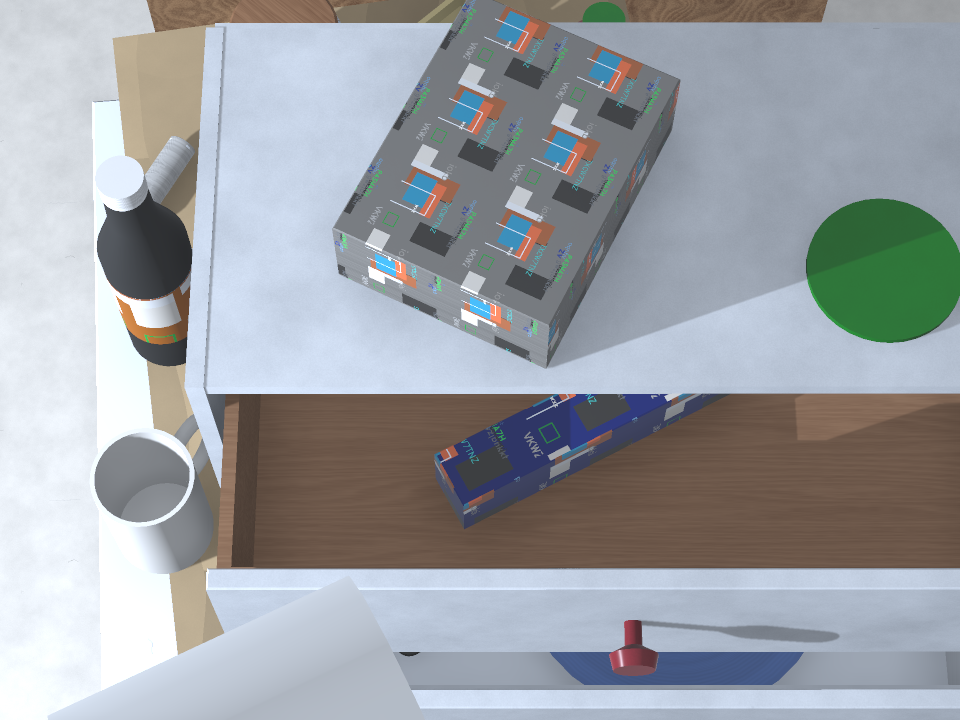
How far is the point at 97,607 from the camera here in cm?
237.3

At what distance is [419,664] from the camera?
1370 millimetres

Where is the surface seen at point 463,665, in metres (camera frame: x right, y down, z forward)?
(-0.011, 0.203, 1.370)

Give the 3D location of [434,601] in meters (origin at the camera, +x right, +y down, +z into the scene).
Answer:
(-0.025, 0.132, 1.126)

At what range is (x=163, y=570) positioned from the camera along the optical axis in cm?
140.1

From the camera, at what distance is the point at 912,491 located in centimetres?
126.3

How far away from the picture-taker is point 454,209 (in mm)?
1112

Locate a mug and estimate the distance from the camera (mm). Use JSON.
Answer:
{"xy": [149, 492], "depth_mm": 1427}

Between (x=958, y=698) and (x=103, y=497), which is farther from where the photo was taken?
(x=103, y=497)

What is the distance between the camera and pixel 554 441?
1.228 meters

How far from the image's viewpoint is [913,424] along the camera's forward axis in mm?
1280

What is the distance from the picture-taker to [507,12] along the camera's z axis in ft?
3.807

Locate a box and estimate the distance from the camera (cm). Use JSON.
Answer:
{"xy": [550, 446], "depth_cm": 122.7}

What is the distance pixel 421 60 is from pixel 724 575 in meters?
0.354

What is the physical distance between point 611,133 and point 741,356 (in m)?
0.143

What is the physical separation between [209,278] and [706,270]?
11.04 inches

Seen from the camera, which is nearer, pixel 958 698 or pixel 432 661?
pixel 958 698

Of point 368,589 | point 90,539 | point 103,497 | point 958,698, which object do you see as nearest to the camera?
point 368,589

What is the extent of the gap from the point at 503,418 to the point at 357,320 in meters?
0.165
